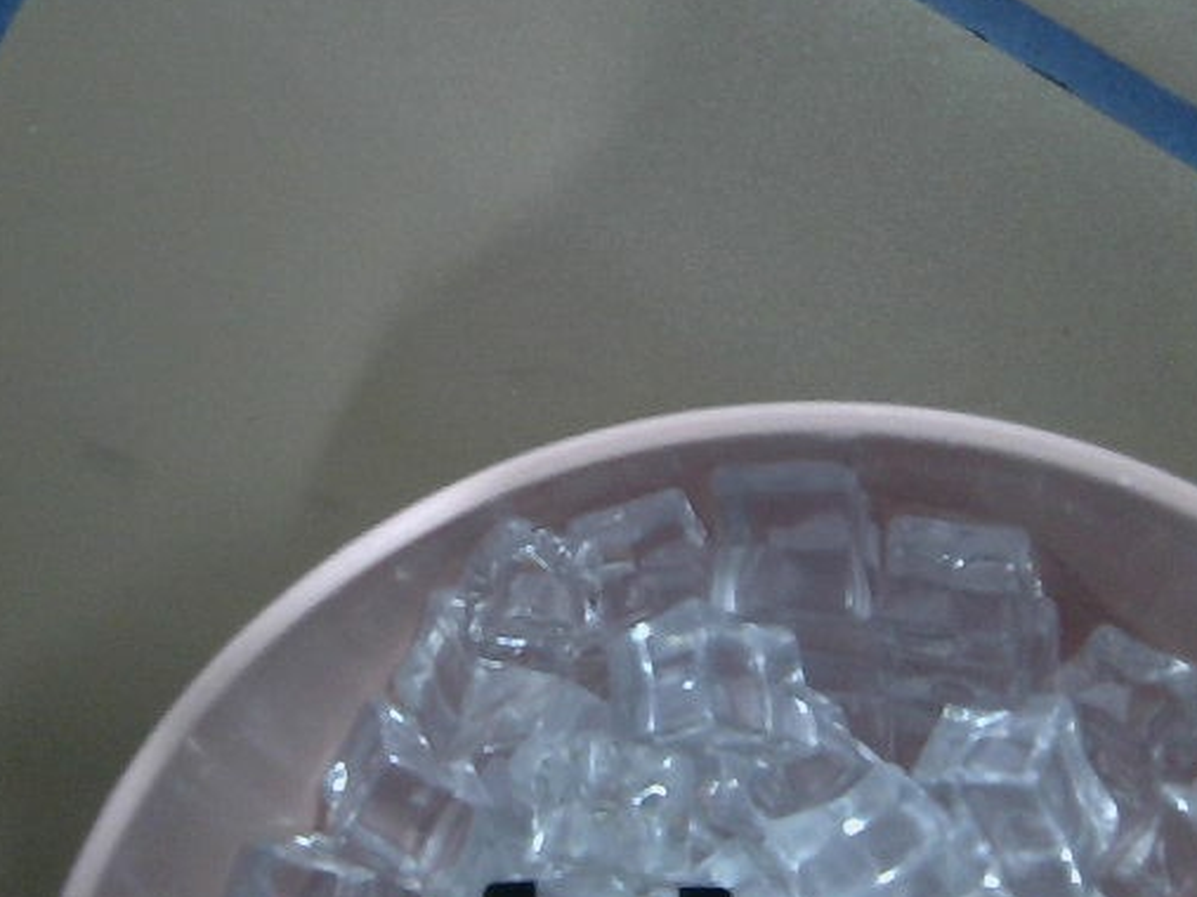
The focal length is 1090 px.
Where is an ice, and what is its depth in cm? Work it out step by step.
Position in the image: (650, 546)
Opposite edges: (623, 503), (667, 608)
Size in the image = √((667 − 623)² + (608 − 503)²) = 114 px
Actual size ≈ 1.8 cm
Depth = focal length × actual size ÷ size in the image = 1090 × 1.8 ÷ 114 = 17.2 cm
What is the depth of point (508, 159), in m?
0.224
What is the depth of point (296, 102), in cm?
22.6
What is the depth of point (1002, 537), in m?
0.171
